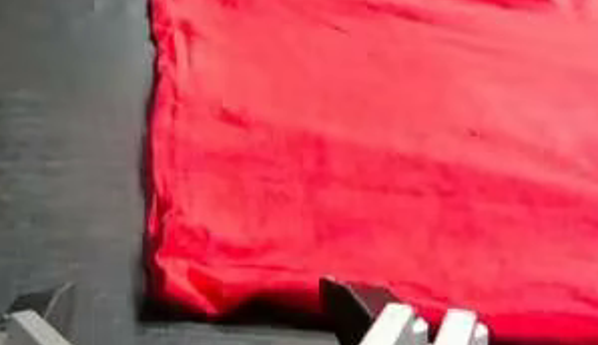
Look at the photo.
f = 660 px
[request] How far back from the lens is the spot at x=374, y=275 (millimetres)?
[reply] 286 millimetres or so.
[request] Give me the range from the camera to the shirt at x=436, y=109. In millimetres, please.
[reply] I'd say 419 millimetres.
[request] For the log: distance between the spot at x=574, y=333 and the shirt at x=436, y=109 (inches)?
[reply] I'd say 6.6 inches.
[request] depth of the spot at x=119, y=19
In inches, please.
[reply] Around 15.8 inches.
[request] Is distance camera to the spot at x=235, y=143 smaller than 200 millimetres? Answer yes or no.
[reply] no
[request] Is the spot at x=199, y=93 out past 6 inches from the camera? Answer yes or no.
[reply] yes
